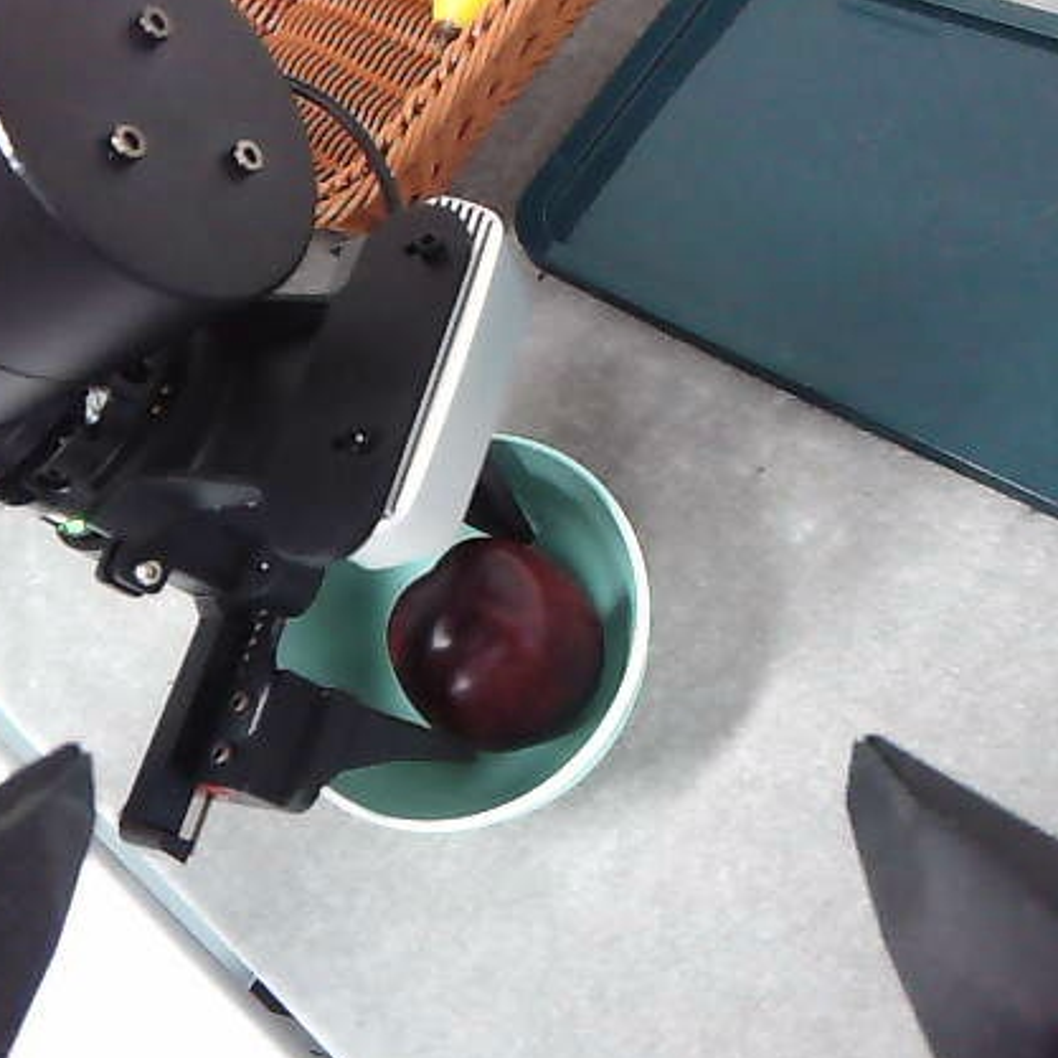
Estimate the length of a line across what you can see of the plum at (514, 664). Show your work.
True size ≈ 5.9 cm
Endpoints: (432, 573), (566, 722)
Size in pixels = √((566 - 432)² + (722 - 573)²) = 200 px
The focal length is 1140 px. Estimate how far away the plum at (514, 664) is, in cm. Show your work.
Distance = focal length · true size / size in pixels = 1140 · 5.9 / 200 = 33.6 cm
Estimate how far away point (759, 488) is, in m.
0.371
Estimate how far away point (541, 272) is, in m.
0.436
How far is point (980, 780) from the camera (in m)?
0.316
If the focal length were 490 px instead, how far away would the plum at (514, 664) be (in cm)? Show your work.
Distance = focal length · true size / size in pixels = 490 · 5.9 / 200 = 14.5 cm
